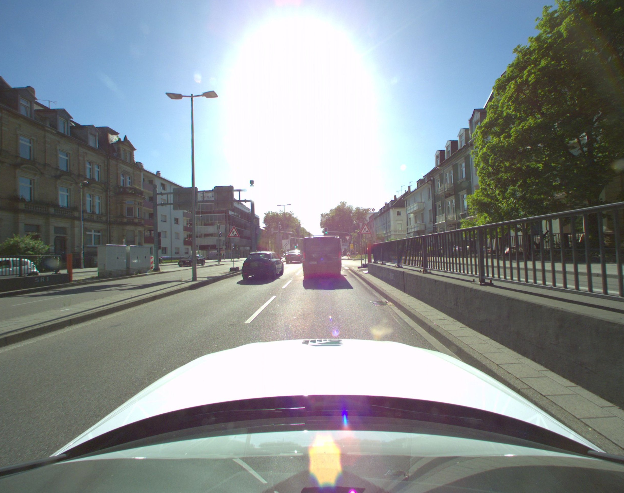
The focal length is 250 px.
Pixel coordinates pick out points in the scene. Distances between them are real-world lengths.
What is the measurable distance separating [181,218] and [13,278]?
36002mm

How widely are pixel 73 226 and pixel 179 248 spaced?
20.0m

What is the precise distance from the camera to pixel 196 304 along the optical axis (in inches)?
277

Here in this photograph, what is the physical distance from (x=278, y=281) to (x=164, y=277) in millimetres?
9406

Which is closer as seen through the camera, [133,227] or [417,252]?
[417,252]

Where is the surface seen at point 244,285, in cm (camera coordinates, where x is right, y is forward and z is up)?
(-285, 1058, -164)

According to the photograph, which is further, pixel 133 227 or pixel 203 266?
pixel 133 227

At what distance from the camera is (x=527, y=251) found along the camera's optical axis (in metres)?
3.15

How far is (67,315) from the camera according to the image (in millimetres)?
5501

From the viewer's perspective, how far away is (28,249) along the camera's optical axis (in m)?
20.7

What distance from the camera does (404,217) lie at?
60082 millimetres

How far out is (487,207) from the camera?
1651 centimetres

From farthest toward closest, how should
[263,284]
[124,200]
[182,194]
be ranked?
1. [124,200]
2. [182,194]
3. [263,284]

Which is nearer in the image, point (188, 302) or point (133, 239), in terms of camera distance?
point (188, 302)

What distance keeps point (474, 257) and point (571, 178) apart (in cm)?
1172

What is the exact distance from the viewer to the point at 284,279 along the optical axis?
1255 cm

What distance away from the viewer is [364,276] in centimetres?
1197

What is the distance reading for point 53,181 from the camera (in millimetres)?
26118

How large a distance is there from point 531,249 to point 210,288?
31.9 feet

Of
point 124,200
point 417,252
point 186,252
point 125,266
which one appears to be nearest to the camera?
point 417,252

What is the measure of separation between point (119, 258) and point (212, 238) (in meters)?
54.7

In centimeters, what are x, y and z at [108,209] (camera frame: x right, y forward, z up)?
(-2595, 3225, 473)

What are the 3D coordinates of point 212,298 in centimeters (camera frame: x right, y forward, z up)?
(-314, 791, -161)
